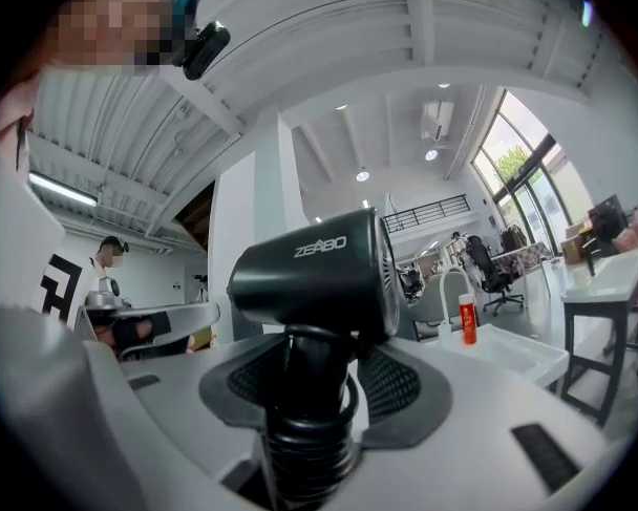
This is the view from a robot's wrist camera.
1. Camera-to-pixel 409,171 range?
5.4m
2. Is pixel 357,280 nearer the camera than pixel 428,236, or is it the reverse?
pixel 357,280
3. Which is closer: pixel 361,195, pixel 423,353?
pixel 423,353
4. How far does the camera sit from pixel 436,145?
4.1m
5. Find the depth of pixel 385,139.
4.3m
